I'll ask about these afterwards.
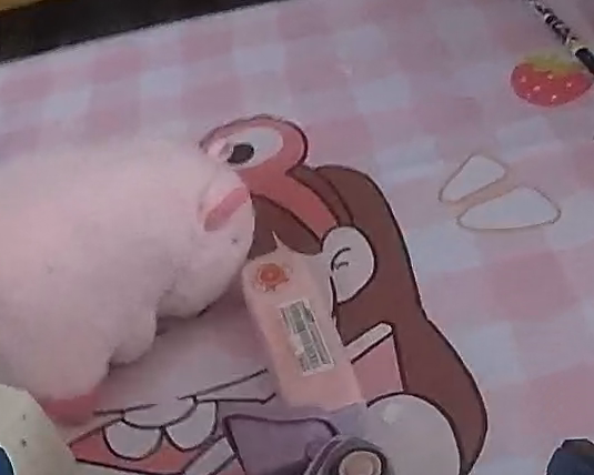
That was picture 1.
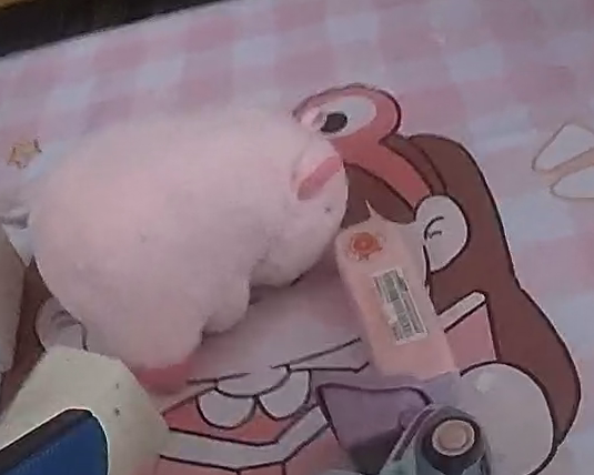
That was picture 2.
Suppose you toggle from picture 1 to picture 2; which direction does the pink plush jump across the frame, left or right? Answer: right
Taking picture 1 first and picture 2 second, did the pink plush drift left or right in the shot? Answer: right
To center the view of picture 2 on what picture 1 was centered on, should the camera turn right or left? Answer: right
